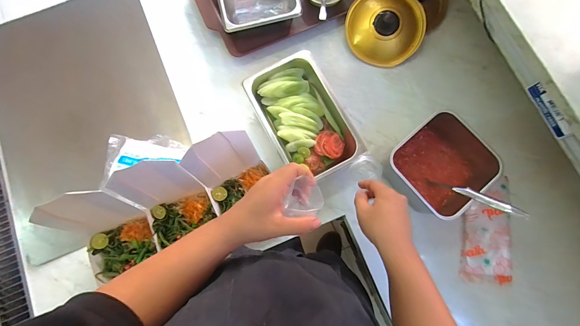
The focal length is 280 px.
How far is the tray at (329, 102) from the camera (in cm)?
60.6
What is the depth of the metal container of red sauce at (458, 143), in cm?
55.7
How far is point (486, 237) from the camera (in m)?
0.560
